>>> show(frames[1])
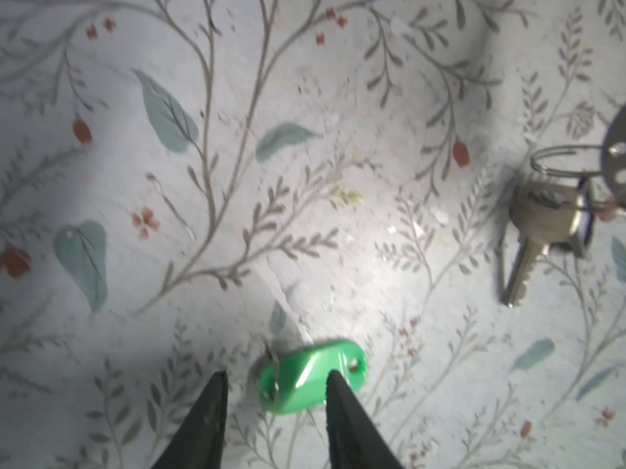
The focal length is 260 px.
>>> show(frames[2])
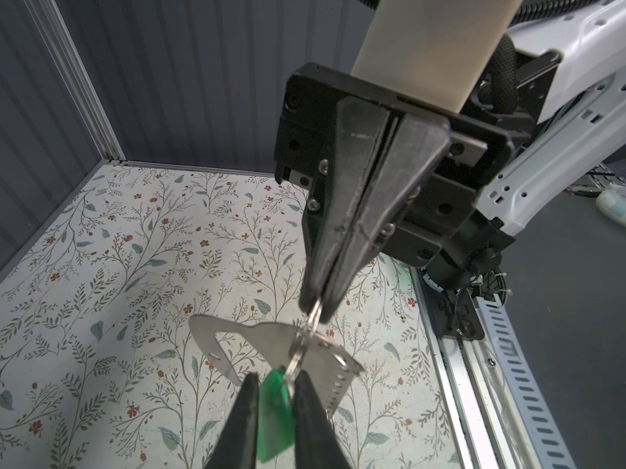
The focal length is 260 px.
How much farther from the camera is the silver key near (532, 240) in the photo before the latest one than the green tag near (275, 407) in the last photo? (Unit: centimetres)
2.9 centimetres
